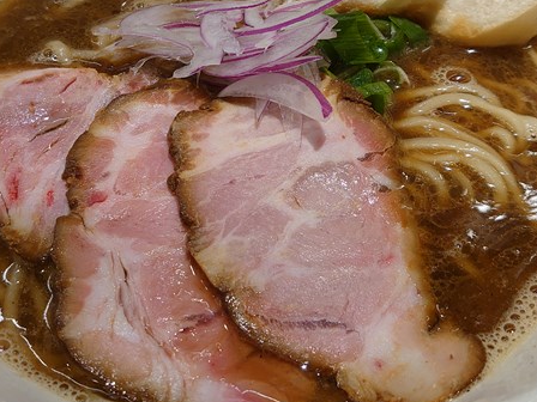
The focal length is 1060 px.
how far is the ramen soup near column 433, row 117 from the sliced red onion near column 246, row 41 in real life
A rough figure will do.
That's roughly 5 cm.

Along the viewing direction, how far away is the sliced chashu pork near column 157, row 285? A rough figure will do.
Around 22 cm.

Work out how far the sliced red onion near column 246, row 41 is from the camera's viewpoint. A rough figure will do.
25 cm, roughly.

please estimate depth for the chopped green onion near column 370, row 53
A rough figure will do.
Somewhere near 26 cm.

